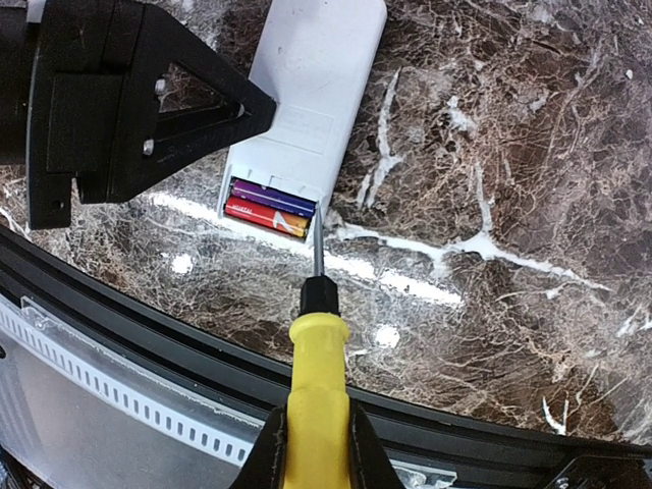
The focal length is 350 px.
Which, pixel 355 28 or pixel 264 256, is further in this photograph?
pixel 264 256

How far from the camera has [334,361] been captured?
0.307 ft

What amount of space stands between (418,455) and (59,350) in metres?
0.316

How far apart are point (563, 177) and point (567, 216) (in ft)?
0.072

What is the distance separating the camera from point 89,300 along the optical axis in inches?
8.84

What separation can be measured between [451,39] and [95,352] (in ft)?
1.069

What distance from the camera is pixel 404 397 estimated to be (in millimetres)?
207

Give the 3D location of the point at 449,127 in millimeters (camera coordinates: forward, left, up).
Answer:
(158, -66, 58)

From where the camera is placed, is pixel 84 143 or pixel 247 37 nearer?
pixel 84 143

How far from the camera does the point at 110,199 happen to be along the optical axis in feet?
0.332

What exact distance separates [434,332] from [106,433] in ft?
1.063

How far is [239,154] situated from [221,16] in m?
0.082

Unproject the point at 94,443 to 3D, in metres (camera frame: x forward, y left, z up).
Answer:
(0.286, 0.244, -0.218)

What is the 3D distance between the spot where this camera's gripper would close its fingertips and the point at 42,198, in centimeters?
10.0

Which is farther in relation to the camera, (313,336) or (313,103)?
(313,103)

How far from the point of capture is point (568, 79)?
0.138 m

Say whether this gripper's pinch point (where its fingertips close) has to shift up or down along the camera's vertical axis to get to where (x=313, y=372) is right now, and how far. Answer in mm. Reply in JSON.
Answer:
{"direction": "up", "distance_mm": 18}

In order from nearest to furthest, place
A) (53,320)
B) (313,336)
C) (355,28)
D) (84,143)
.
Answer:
1. (84,143)
2. (313,336)
3. (355,28)
4. (53,320)

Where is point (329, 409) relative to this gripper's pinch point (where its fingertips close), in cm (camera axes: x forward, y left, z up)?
(-1.2, -0.3, 1.1)

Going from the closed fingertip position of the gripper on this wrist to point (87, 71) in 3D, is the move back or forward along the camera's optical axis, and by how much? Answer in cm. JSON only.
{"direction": "back", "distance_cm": 2.5}

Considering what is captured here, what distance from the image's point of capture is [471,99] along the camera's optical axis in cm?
15.2

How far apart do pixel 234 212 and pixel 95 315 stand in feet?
0.514

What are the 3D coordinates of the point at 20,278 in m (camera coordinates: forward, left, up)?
(0.242, 0.275, -0.031)

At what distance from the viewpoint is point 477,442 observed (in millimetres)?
210

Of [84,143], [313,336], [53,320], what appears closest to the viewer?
[84,143]

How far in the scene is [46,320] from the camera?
0.780ft

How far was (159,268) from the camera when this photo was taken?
0.206 m
